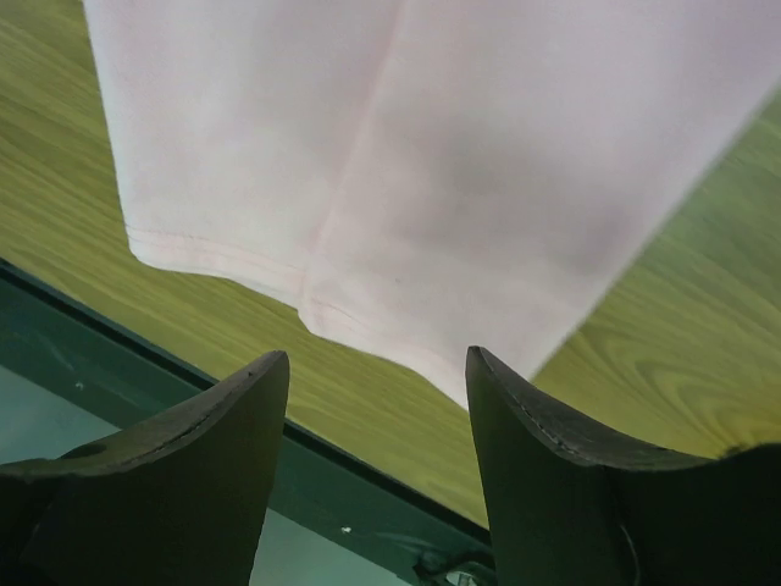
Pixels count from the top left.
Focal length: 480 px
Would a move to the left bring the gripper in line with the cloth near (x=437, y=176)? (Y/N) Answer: N
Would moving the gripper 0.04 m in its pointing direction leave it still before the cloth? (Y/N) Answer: Y
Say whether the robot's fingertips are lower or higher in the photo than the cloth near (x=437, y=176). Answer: lower
